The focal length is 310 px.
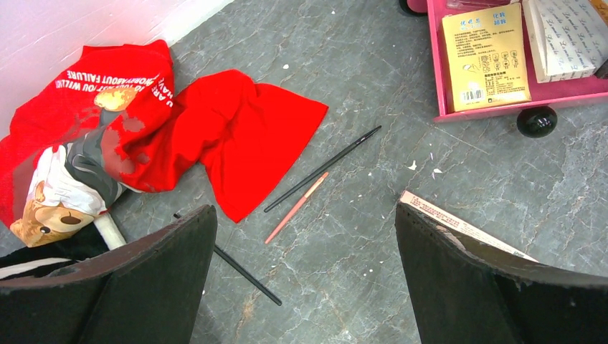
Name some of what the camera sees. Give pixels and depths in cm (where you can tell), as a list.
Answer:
- pink stick (466, 229)
- red cloth (215, 136): 34.4 cm
- thin black pencil (323, 168): 34.9 cm
- black knob (536, 120): 27.6 cm
- thin pink-brown pencil (297, 208): 34.3 cm

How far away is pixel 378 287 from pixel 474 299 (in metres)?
0.244

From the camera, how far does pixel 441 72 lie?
0.954 ft

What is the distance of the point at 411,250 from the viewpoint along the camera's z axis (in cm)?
12.5

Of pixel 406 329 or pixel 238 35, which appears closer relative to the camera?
pixel 406 329

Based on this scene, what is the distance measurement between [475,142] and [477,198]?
61 millimetres

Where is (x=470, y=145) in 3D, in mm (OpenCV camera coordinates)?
(171, -29, 327)

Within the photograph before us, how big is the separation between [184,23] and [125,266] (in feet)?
1.531

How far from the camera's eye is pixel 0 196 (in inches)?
15.09

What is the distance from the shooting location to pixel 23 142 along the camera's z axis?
0.399 meters

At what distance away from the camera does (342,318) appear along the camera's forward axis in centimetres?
30.5

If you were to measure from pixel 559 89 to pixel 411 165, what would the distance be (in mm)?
149

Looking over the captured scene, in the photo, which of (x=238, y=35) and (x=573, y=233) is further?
(x=238, y=35)

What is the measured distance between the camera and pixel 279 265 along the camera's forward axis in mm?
331

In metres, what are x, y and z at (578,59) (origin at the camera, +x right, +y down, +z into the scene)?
(0.214, -0.090, 0.243)

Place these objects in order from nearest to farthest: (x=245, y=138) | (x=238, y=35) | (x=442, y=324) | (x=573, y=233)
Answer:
(x=442, y=324)
(x=573, y=233)
(x=245, y=138)
(x=238, y=35)

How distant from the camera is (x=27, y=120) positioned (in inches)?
15.75

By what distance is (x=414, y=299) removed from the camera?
122 millimetres
